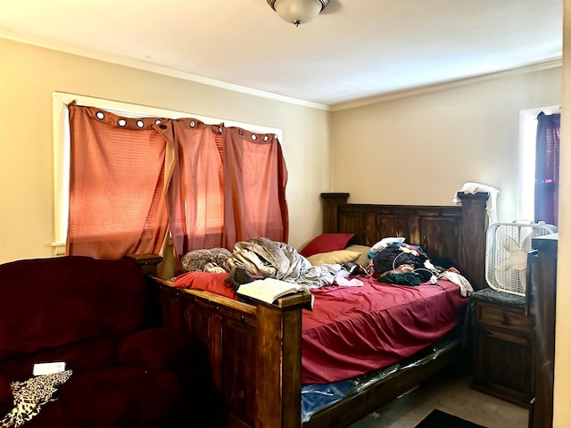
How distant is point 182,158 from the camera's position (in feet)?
10.9

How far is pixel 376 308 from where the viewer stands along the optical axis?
2.57m

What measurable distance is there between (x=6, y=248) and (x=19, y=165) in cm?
56

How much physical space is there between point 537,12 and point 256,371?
2.49 metres

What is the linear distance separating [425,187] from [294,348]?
2.72 m

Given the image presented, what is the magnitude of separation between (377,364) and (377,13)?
81.8 inches

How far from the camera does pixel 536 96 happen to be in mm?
3248

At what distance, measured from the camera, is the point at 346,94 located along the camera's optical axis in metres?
4.20

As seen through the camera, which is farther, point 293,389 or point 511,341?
point 511,341

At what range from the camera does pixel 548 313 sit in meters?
1.20

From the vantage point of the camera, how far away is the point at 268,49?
2.86 metres

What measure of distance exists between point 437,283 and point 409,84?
1.89 m

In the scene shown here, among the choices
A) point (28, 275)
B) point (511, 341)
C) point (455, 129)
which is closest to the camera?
point (28, 275)

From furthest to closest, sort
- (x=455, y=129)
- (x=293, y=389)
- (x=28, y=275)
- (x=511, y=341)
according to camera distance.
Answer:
(x=455, y=129) > (x=511, y=341) > (x=28, y=275) > (x=293, y=389)

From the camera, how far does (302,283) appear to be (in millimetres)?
3074

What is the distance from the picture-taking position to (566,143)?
669 mm

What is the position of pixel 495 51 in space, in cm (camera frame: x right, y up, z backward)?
(154, 119, -290)

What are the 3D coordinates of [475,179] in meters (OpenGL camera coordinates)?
(1.74, 0.31, -3.63)

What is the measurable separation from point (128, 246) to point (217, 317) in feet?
4.27

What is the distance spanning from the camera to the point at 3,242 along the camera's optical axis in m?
2.61

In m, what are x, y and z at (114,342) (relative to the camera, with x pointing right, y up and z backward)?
(-1.02, -0.77, -2.37)

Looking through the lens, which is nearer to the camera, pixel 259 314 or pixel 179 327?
pixel 259 314

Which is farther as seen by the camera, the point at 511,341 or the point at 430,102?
the point at 430,102
